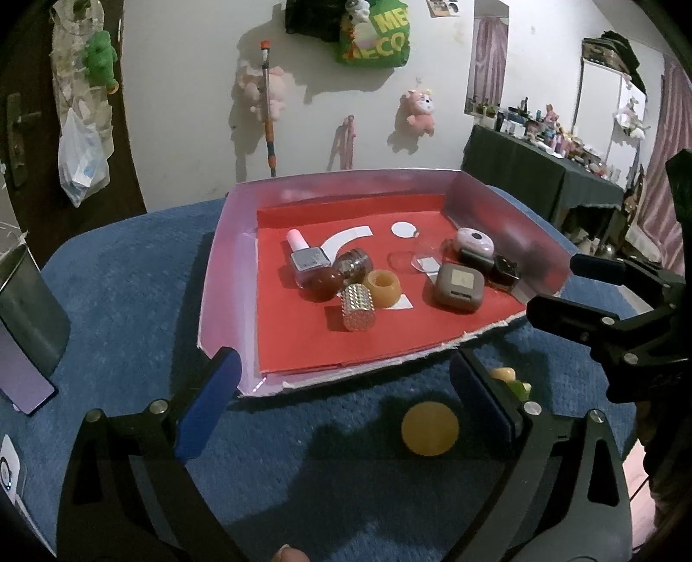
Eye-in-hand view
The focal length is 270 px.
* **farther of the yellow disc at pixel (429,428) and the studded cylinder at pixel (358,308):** studded cylinder
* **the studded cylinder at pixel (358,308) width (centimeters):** 2.4
